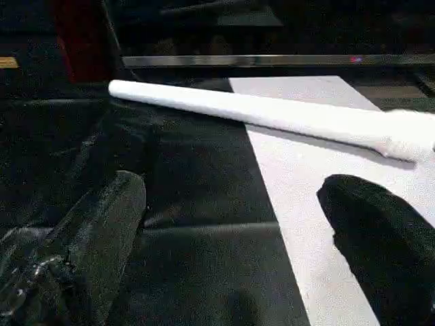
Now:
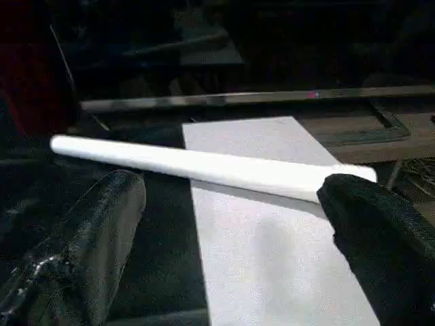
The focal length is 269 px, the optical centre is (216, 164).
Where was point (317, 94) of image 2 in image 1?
[358, 59]
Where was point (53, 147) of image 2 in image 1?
[111, 90]
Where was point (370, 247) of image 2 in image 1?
on the gripper
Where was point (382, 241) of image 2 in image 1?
on the gripper
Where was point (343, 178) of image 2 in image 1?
on the gripper
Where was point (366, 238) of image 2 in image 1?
on the gripper
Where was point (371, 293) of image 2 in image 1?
on the gripper
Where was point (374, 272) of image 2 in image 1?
on the gripper
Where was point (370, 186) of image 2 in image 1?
on the gripper
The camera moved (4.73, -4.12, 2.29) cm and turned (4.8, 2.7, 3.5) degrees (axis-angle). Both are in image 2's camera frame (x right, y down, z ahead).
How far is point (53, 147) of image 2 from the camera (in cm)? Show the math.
In image 1: (111, 90)
Lens distortion: small
Corrected for the turn = (111, 90) rotated by (-4.8, -2.7, -3.5) degrees = (95, 119)
Parallax in x = 95 − 53 = 42 px
Pixels from centre = 95 − 216 = -121 px
Depth = (focal length × move right − pixels from centre × move ahead) / parallax = (269 × 4.73 − (-121) × 2.29) / 42 = (1272.37 − (-277.09)) / 42 = 1549.46 / 42 = 36.9 cm
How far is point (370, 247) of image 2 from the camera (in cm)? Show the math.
In image 1: it moves with the camera, so can't triangulate
Depth ≈ 7.4 cm
